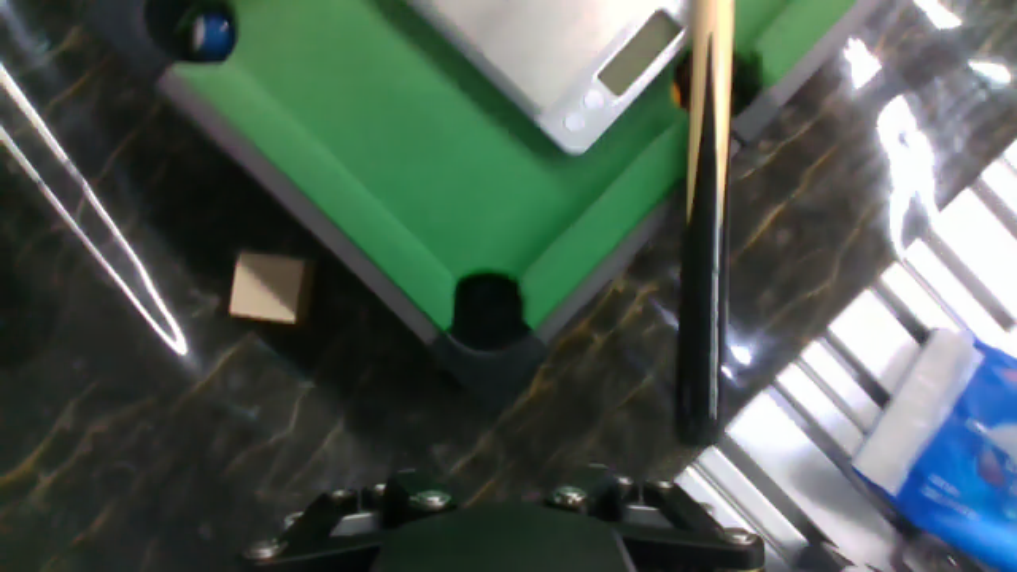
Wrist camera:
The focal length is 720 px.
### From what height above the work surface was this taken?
~37.2 cm

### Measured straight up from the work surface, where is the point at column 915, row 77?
~0.0 cm

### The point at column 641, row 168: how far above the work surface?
~6.8 cm

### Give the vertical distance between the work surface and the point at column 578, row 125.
~6.3 cm

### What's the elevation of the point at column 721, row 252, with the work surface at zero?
~8.9 cm

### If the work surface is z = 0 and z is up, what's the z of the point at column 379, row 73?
~5.2 cm

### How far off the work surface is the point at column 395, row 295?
~6.9 cm

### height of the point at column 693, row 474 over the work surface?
~0.0 cm

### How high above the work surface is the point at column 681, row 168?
~7.1 cm

